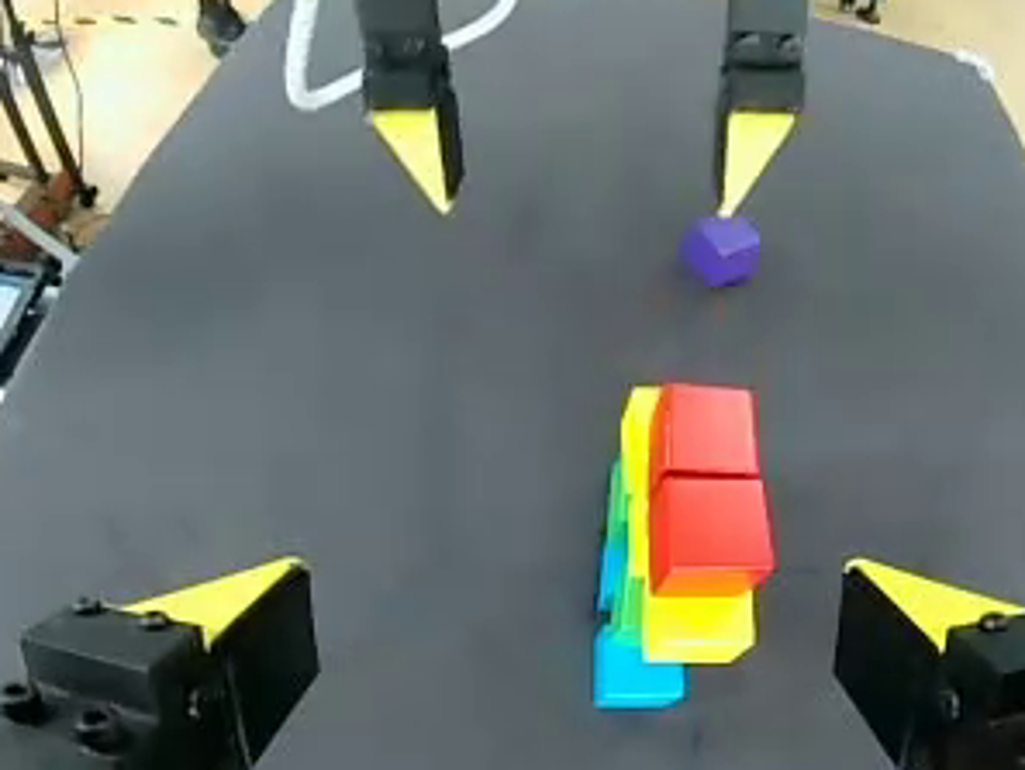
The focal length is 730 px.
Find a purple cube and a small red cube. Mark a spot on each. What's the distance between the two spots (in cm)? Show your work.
Purple cube: at (723, 246), depth: about 39.4 cm
Small red cube: at (705, 523), depth: about 20.2 cm
Offset in the image plane: about 10.4 cm
Depth offset = 39.4 - 20.2 = 19.2 cm
Distance = sqrt(offset in the image plane^2 + depth offset^2) = sqrt(10.4^2 + 19.2^2) = 21.8 cm
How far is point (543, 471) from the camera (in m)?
0.331
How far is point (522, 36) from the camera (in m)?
0.547
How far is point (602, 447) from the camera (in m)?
0.342
